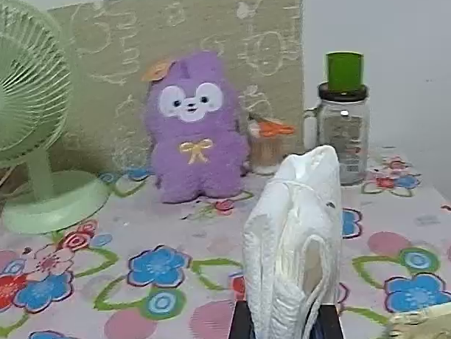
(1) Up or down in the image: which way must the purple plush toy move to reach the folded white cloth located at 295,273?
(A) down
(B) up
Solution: (A)
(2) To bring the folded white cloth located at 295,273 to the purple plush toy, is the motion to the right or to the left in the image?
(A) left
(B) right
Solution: (A)
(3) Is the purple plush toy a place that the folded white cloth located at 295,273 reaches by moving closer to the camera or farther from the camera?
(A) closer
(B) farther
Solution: (B)
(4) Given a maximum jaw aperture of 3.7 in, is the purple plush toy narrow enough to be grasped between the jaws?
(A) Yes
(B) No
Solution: (B)
